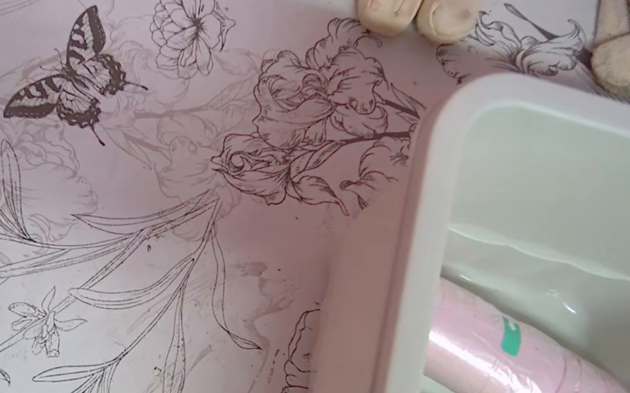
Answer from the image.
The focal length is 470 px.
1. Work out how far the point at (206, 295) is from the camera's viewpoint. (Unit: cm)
28.0 centimeters.
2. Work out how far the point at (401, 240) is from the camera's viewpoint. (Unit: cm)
17.2 centimeters.
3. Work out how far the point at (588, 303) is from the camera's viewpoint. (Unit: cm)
32.9 centimeters.
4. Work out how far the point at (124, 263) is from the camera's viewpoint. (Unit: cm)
26.7 centimeters.
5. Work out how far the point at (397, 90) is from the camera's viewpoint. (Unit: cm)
35.8 centimeters.
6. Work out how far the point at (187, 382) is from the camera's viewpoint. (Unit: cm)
26.2 centimeters.
